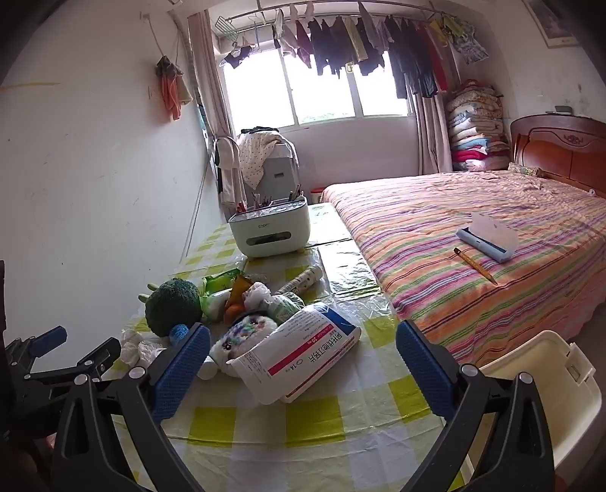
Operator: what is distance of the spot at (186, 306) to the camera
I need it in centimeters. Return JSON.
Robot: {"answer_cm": 33.8}
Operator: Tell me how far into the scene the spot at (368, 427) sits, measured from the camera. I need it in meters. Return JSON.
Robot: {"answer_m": 0.170}
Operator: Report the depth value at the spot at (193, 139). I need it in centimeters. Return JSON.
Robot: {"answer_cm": 129.4}
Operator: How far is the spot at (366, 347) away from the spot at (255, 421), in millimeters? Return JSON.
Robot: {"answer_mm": 161}
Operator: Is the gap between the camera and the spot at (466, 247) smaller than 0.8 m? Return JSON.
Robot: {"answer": true}
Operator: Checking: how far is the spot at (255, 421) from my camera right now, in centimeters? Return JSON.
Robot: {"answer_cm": 19.8}
